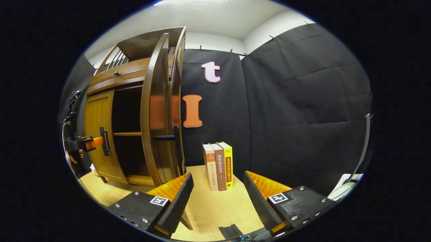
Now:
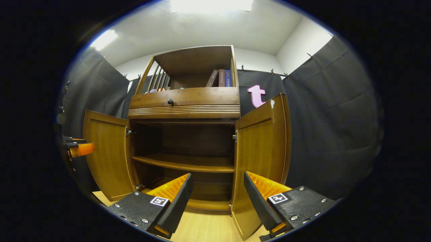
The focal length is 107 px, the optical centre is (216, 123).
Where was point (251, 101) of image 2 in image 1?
[204, 75]
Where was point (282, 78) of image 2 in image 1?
[241, 57]
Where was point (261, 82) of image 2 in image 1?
[216, 60]
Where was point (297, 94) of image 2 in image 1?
[254, 70]
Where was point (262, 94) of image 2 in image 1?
[216, 70]
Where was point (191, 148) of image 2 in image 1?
hidden
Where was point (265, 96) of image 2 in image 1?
[219, 71]
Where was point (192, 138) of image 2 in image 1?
hidden
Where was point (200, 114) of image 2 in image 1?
[136, 79]
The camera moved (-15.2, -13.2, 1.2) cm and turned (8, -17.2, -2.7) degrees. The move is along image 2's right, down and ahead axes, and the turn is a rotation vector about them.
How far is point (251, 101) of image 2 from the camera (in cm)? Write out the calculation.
Same point in image 1: (204, 75)
Lens distortion: too large to triangulate
Estimated depth ~ 100.5 cm
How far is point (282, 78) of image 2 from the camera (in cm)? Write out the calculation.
Same point in image 1: (241, 57)
Lens distortion: too large to triangulate
Estimated depth ~ 111.4 cm
